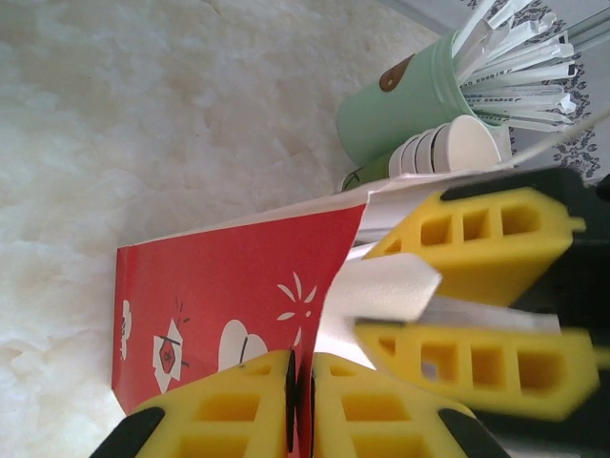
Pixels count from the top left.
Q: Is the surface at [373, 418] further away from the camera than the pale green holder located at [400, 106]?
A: Nope.
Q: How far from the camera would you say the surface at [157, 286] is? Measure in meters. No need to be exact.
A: Around 0.20 m.
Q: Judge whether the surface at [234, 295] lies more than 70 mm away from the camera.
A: Yep.
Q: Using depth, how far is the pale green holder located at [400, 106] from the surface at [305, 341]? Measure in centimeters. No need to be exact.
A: Around 34 cm.
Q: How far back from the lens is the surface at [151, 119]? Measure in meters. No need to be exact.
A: Around 0.33 m.
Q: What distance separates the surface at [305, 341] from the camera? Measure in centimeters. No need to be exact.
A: Around 9 cm.
